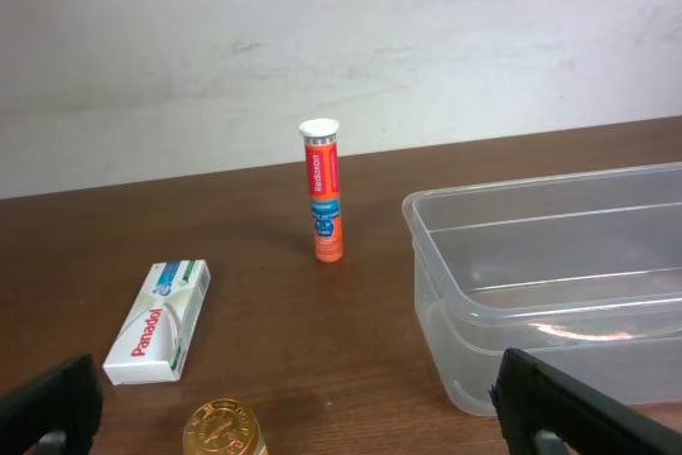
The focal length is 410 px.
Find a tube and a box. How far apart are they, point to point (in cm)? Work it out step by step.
Tube: pixel (322, 190), depth ≈ 36.3 cm
Box: pixel (158, 321), depth ≈ 32.2 cm
Difference across the image ≈ 16.9 cm
Depth difference = 36.3 − 32.2 = 4.1 cm
Distance = √(difference across the image² + depth difference²) = √(16.9² + 4.1²) = 17.4 cm
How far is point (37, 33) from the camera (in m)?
0.515
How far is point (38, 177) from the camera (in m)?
0.612
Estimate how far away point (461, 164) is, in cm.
55.9
